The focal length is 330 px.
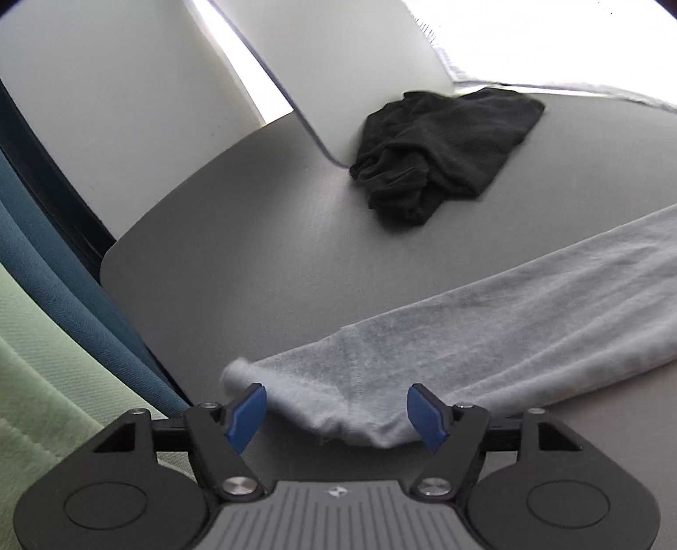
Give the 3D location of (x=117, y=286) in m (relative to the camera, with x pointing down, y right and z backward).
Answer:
(0.007, -0.274, -0.341)

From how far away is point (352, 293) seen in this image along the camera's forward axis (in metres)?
0.278

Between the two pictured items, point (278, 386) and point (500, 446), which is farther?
point (278, 386)

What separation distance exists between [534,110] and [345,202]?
338 millimetres

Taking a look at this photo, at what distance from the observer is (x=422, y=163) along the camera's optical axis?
31.9cm

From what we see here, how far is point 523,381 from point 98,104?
0.505m

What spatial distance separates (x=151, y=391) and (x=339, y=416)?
12.8cm

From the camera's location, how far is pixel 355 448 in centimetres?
18.0

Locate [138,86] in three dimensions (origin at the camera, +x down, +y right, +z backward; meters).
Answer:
(-0.253, -0.254, -0.313)

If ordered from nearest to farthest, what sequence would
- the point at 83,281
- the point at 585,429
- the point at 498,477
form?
the point at 498,477 → the point at 585,429 → the point at 83,281

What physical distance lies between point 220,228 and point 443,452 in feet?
1.354

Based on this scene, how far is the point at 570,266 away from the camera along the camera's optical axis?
0.208 meters

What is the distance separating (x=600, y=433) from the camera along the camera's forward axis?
12.2cm

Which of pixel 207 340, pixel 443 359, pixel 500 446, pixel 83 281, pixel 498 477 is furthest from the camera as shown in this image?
pixel 207 340

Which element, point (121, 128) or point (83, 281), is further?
point (121, 128)

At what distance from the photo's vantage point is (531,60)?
44.6cm

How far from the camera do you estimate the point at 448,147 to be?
0.346m

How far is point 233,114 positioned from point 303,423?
0.419m

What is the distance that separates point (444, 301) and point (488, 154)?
0.696 ft

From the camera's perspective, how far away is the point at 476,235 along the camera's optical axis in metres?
0.269

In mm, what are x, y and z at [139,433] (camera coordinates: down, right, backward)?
(44, -57, -72)

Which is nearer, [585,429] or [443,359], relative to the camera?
[585,429]

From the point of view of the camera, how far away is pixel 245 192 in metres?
0.441
